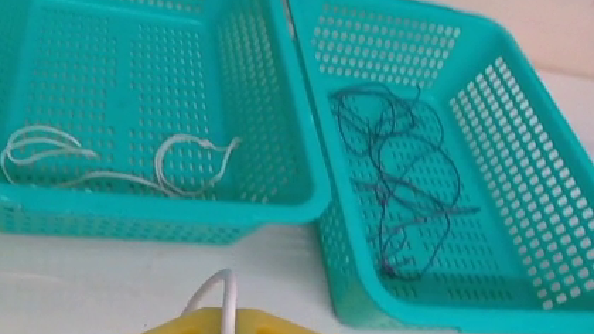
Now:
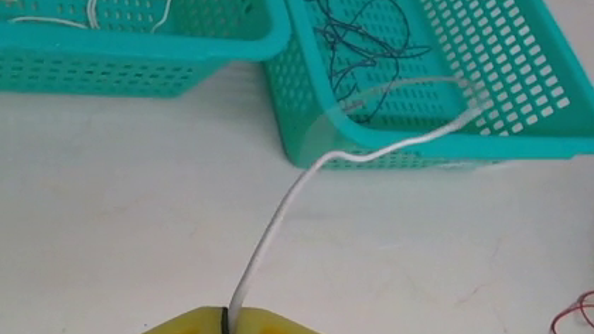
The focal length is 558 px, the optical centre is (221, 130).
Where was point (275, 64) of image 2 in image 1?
[322, 224]
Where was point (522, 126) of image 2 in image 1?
[580, 291]
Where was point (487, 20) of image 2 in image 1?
[538, 179]
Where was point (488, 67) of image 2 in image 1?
[542, 226]
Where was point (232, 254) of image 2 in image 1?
out of view
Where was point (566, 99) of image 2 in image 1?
out of view
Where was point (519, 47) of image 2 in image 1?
[572, 209]
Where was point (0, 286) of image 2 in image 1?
out of view
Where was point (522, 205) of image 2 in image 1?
out of view
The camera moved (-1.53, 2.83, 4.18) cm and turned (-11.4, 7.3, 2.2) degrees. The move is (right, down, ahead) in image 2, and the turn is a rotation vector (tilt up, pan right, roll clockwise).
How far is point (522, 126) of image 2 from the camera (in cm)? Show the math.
Same point in image 1: (580, 291)
Lens distortion: small
Corrected for the turn = (580, 291) rotated by (11.4, -7.3, -2.2) degrees = (480, 158)
Shift in x = 480 − 522 = -42 px
Pixels from centre = 480 − 221 = 259 px
Depth = (focal length × move right − pixels from centre × move ahead) ÷ shift = (558 × (-1.53) − 259 × 4.18) ÷ (-42) = (-853.74 − 1082.62) ÷ (-42) = -1936.36 ÷ (-42) = 46.1 cm
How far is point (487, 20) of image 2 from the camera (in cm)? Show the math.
Same point in image 1: (538, 179)
Lens distortion: small
Corrected for the turn = (538, 179) rotated by (11.4, -7.3, -2.2) degrees = (450, 58)
Shift in y = 58 − 20 = 38 px
Pixels from centre = 58 − 130 = -72 px
Depth = (focal length × move down − pixels from centre × move ahead) ÷ shift = (558 × 2.83 − (-72) × 4.18) ÷ 38 = (1579.14 − (-300.96)) ÷ 38 = 1880.1 ÷ 38 = 49.5 cm
